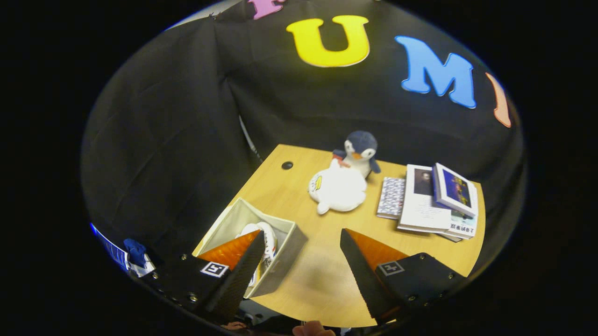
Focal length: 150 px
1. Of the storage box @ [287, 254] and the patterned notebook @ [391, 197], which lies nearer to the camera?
The storage box
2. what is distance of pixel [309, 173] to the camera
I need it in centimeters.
66.1 centimeters
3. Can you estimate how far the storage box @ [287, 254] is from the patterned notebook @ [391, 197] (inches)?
14.6 inches
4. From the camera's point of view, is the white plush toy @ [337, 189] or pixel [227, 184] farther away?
Pixel [227, 184]
